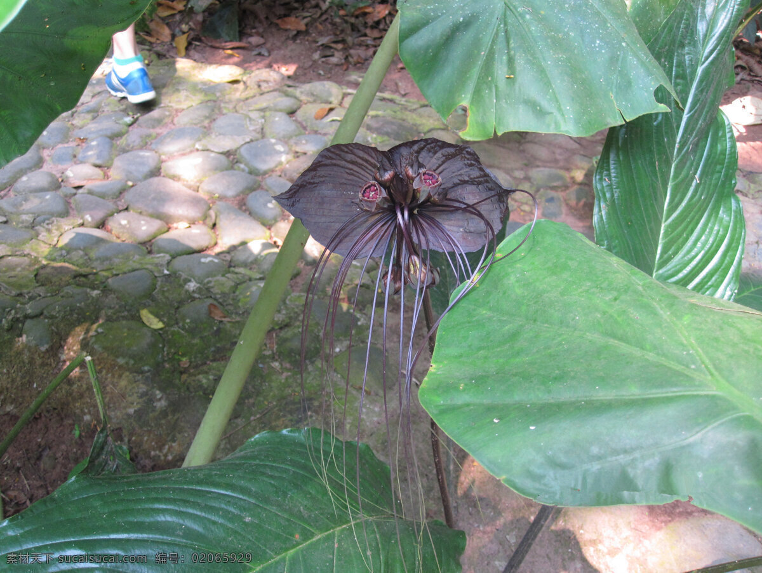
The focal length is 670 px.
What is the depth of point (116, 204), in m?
2.532
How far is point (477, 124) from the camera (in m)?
1.426
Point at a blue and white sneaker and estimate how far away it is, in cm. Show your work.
Position in the image: (131, 85)
Endpoints: (106, 80), (155, 92)
Span in pixels = sqrt((155 - 106)^2 + (92 - 80)^2) = 50 px
Actual span: about 23.2 cm
Distance = focal length * actual span / span in pixels = 670 * 23.2 / 50 = 310.9 cm
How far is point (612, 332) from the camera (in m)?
1.196
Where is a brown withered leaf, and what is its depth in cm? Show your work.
Position in the image: (224, 43)
Endpoints: (201, 40), (251, 46)
Span in pixels = sqrt((251 - 201)^2 + (46 - 40)^2) = 50 px
Actual span: about 27.7 cm
Distance = focal length * actual span / span in pixels = 670 * 27.7 / 50 = 371.2 cm
